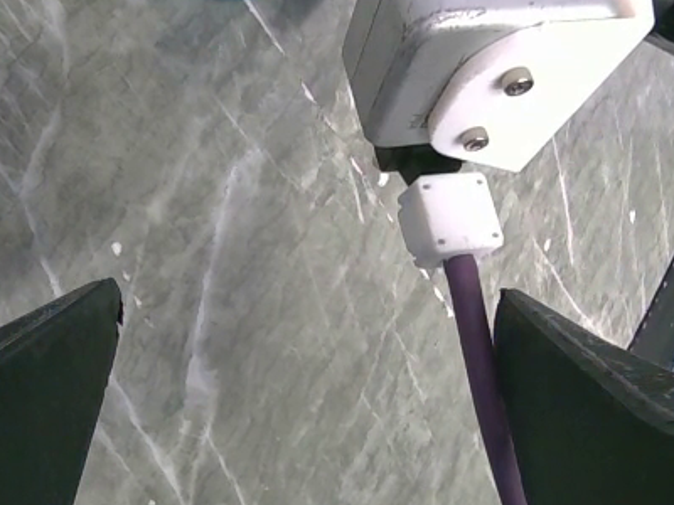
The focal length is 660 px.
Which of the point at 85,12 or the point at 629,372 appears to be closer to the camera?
the point at 629,372

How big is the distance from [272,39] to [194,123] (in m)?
0.049

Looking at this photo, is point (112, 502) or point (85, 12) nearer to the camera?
point (85, 12)

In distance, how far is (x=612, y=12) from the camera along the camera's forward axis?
11.3cm

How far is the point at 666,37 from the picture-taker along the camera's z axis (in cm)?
18.0

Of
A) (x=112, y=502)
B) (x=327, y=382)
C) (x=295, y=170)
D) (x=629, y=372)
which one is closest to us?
(x=629, y=372)

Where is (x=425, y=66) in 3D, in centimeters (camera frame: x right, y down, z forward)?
(1.5, -3.3, 11.4)

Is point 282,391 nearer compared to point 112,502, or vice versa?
point 112,502

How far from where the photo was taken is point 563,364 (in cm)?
10.5

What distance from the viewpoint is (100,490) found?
231 millimetres

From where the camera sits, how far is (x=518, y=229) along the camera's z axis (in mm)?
375

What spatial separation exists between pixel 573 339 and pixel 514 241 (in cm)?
27.0

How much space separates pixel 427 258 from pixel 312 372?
151 millimetres

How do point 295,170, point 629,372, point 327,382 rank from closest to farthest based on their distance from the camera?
point 629,372 → point 295,170 → point 327,382

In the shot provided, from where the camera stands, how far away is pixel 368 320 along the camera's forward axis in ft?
1.004

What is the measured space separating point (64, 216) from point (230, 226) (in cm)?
6.3

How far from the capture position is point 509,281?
0.375 m

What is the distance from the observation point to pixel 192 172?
0.241 meters

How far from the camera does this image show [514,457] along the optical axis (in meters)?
0.133

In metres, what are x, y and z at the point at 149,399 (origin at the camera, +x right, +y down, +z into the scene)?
(-0.068, 0.053, 0.239)

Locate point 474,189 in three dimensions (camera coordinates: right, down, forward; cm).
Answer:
(3.1, -1.4, 14.9)

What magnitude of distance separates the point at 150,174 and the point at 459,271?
0.129 metres

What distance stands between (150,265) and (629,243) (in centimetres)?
35.4
